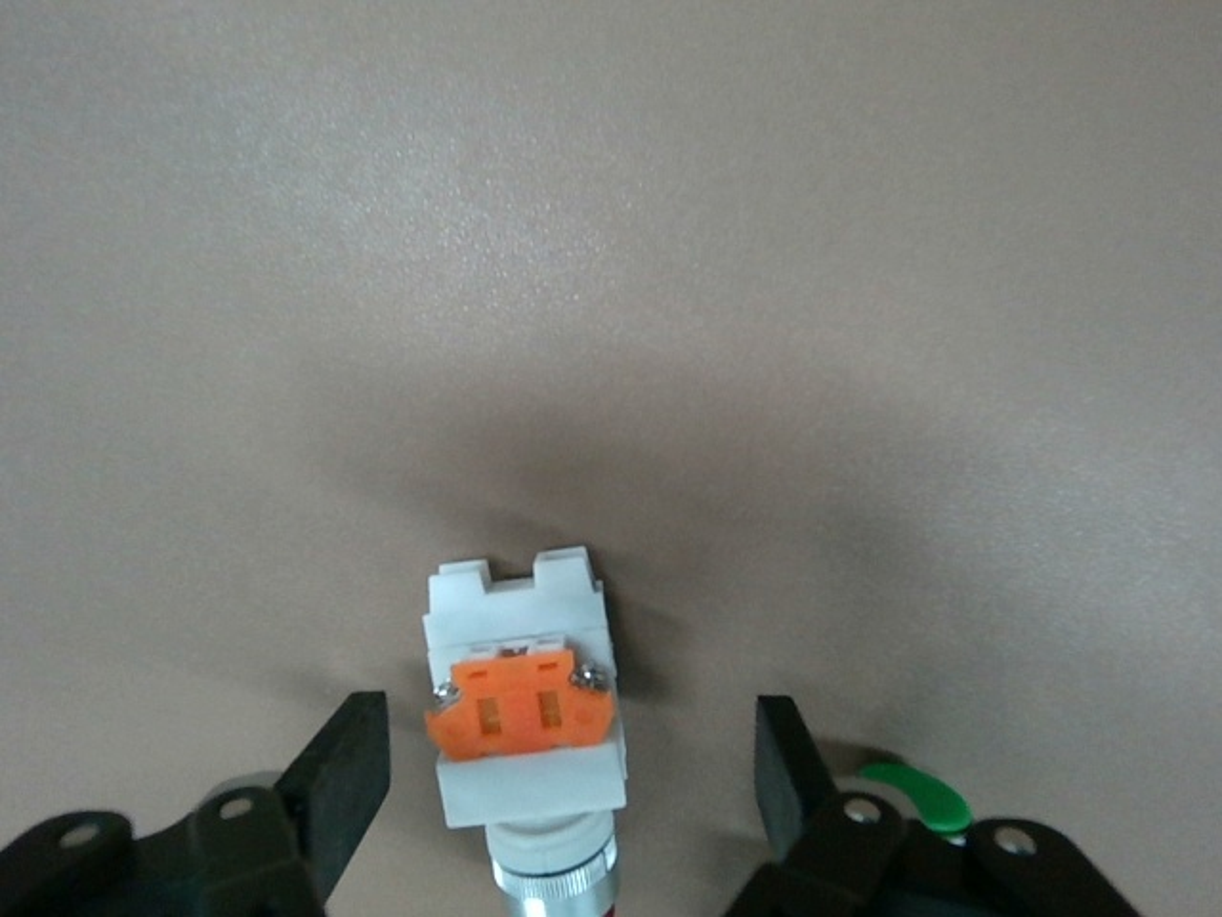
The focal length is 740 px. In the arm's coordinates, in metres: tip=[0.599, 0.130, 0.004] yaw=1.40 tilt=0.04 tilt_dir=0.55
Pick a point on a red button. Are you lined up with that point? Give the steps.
Red button: at (526, 736)
Going straight down, the gripper lands at: (570, 746)
Offset right in the picture ≈ -0.008 m
Offset up in the picture ≈ 0.011 m
Picture right, in the arm's axes = (cos(yaw), sin(yaw)) = (cos(1.40), sin(1.40)) = (0.170, 0.985)
Picture up, in the arm's axes = (-sin(yaw), cos(yaw)) = (-0.985, 0.170)
Move = offset right · picture right + offset up · picture up = -0.008 · (0.170, 0.985) + 0.011 · (-0.985, 0.170) = (-0.012, -0.006) m
Goal = tip + move = (0.599, 0.130) + (-0.012, -0.006) = (0.587, 0.124) m
Distance to move = √((-0.012)² + (-0.006)²) = 0.013 m
Lined up (within 0.02 m)? 0.013 < 0.02, so yes
